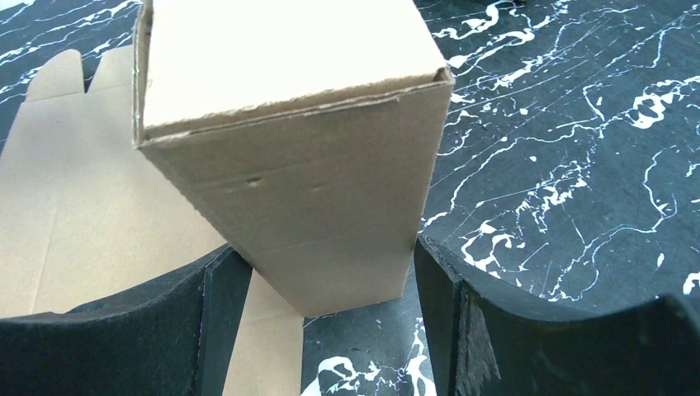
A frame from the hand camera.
### how far the paper box located at column 292, row 90 from gripper fingers
A) 506 mm
B) 284 mm
C) 159 mm
D) 90 mm
D

